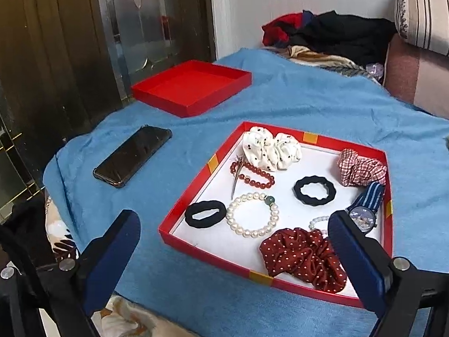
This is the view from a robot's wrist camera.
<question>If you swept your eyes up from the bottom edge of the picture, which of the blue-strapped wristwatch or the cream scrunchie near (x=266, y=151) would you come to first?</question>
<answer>the blue-strapped wristwatch</answer>
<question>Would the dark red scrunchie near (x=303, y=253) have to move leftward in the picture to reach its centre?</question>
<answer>yes</answer>
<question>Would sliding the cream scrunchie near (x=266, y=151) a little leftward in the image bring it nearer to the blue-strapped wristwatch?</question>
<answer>no</answer>
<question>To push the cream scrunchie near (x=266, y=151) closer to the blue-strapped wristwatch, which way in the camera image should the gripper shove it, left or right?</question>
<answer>right</answer>
